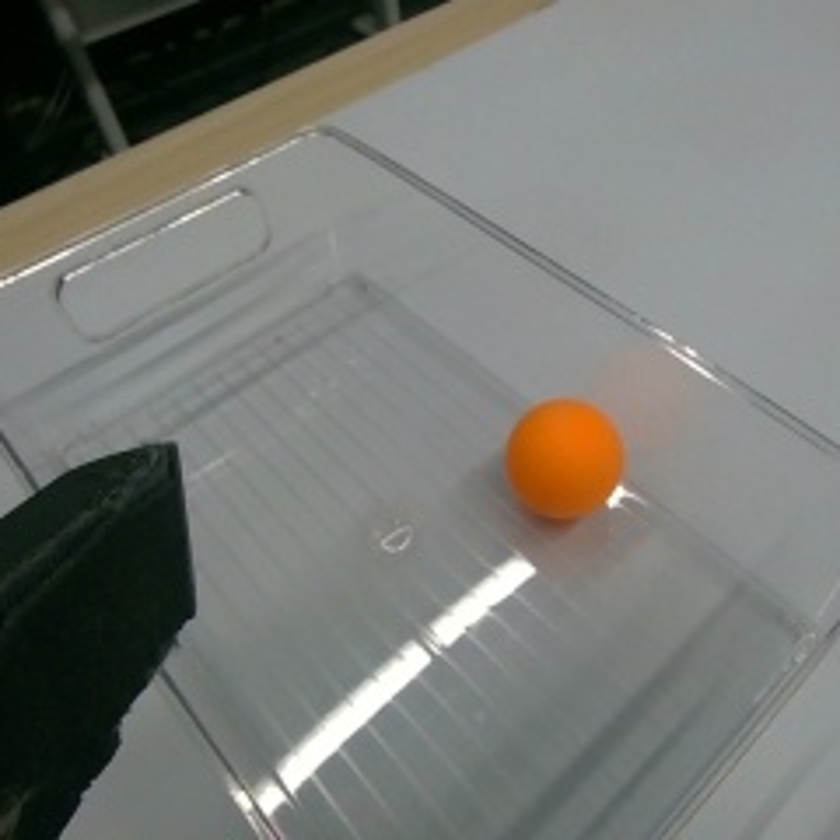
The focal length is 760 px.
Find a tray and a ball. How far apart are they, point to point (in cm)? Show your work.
Tray: pixel (782, 442), depth: about 29.4 cm
Ball: pixel (565, 460), depth: about 24.6 cm
Offset across the image: about 8.9 cm
Depth offset = 29.4 - 24.6 = 4.8 cm
Total distance = sqrt(offset across the image^2 + depth offset^2) = sqrt(8.9^2 + 4.8^2) = 10.1 cm
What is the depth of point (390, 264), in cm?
37.1
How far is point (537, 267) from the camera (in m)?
0.36
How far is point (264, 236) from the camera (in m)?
0.39
